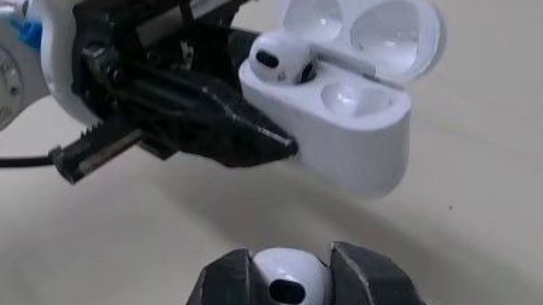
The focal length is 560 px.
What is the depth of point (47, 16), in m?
0.212
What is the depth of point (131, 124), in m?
0.215
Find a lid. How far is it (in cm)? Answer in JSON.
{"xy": [376, 30], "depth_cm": 16.1}
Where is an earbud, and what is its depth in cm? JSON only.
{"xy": [281, 58], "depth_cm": 16.5}
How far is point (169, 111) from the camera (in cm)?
18.7
